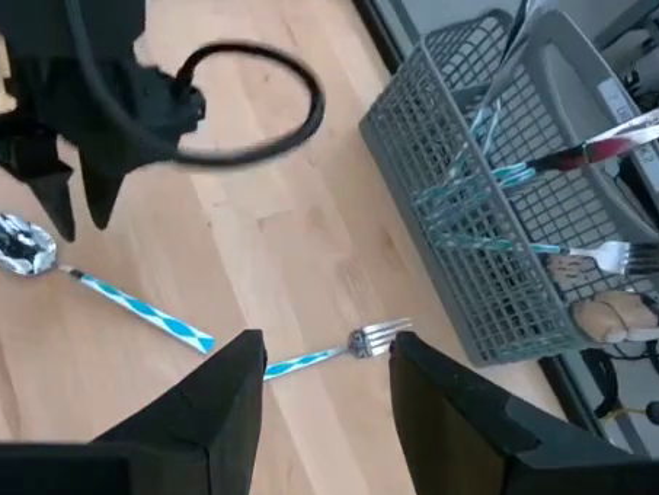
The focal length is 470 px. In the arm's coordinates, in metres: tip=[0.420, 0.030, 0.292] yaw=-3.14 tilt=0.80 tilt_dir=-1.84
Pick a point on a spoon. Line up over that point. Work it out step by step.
Spoon: at (15, 240)
Where the gripper would land: (194, 429)
Offset right in the image ≈ -0.154 m
Offset up in the image ≈ 0.137 m
Image right, in the arm's axes = (cos(yaw), sin(yaw)) = (cos(-3.14), sin(-3.14)) = (-1.000, -0.002)
Image up, in the arm's axes = (-sin(yaw), cos(yaw)) = (0.002, -1.000)
Move = offset right · image right + offset up · image up = -0.154 · (-1.000, -0.002) + 0.137 · (0.002, -1.000) = (0.154, -0.137) m
Goal = tip + move = (0.420, 0.030) + (0.154, -0.137) = (0.574, -0.107) m
Length of the move = √(0.154² + (-0.137)²) = 0.206 m
Lined up before moving (within 0.02 m)? 0.206 ≥ 0.02, so no
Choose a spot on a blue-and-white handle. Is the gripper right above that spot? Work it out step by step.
Blue-and-white handle: at (189, 335)
Where the gripper would land: (194, 429)
Offset right in the image ≈ -0.010 m
Offset up in the image ≈ 0.074 m
Image right, in the arm's axes = (cos(yaw), sin(yaw)) = (cos(-3.14), sin(-3.14)) = (-1.000, -0.002)
Image up, in the arm's axes = (-sin(yaw), cos(yaw)) = (0.002, -1.000)
Move = offset right · image right + offset up · image up = -0.010 · (-1.000, -0.002) + 0.074 · (0.002, -1.000) = (0.010, -0.074) m
Goal = tip + move = (0.420, 0.030) + (0.010, -0.074) = (0.430, -0.044) m
Length of the move = √(0.010² + (-0.074)²) = 0.075 m
Lined up (within 0.02 m)? 0.075 ≥ 0.02, so no
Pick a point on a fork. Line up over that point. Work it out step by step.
Fork: at (371, 337)
Where the gripper would land: (194, 429)
Offset right in the image ≈ 0.165 m
Offset up in the image ≈ 0.090 m
Image right, in the arm's axes = (cos(yaw), sin(yaw)) = (cos(-3.14), sin(-3.14)) = (-1.000, -0.002)
Image up, in the arm's axes = (-sin(yaw), cos(yaw)) = (0.002, -1.000)
Move = offset right · image right + offset up · image up = 0.165 · (-1.000, -0.002) + 0.090 · (0.002, -1.000) = (-0.165, -0.090) m
Goal = tip + move = (0.420, 0.030) + (-0.165, -0.090) = (0.255, -0.060) m
Length of the move = √((-0.165)² + (-0.090)²) = 0.188 m
Lined up before moving (within 0.02 m)? 0.188 ≥ 0.02, so no
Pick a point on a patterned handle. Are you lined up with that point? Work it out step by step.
Patterned handle: at (287, 366)
Where the gripper would land: (194, 429)
Offset right in the image ≈ 0.078 m
Offset up in the image ≈ 0.056 m
Image right, in the arm's axes = (cos(yaw), sin(yaw)) = (cos(-3.14), sin(-3.14)) = (-1.000, -0.002)
Image up, in the arm's axes = (-sin(yaw), cos(yaw)) = (0.002, -1.000)
Move = offset right · image right + offset up · image up = 0.078 · (-1.000, -0.002) + 0.056 · (0.002, -1.000) = (-0.078, -0.056) m
Goal = tip + move = (0.420, 0.030) + (-0.078, -0.056) = (0.342, -0.026) m
Length of the move = √((-0.078)² + (-0.056)²) = 0.096 m
Lined up (within 0.02 m)? 0.096 ≥ 0.02, so no
